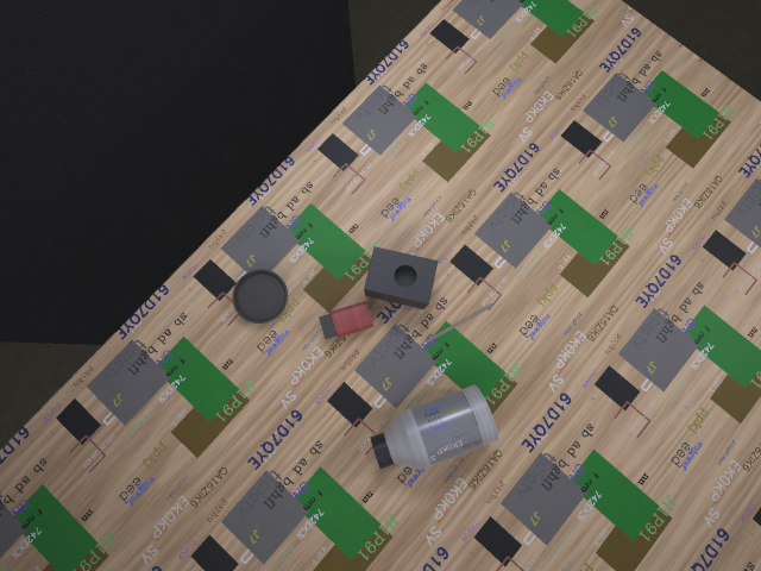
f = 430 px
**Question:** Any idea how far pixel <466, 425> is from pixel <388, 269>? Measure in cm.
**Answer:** 16

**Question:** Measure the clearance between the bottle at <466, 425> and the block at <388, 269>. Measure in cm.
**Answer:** 9

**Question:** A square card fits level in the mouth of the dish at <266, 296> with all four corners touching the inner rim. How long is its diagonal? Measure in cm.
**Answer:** 5

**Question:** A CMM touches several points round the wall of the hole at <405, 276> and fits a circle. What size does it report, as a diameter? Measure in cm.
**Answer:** 2

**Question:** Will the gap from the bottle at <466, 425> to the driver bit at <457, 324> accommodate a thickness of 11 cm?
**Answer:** no

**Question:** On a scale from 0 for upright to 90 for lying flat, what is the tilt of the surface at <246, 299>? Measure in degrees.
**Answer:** 90

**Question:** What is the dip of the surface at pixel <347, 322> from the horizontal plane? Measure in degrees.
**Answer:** 2

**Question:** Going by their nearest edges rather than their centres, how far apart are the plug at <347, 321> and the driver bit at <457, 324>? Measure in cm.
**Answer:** 5

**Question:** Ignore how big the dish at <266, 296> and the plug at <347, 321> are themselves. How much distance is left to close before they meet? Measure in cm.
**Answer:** 4

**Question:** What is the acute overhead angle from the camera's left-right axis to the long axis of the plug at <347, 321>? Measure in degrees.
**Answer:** 17

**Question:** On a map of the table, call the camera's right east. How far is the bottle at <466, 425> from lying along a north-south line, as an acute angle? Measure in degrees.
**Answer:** 70

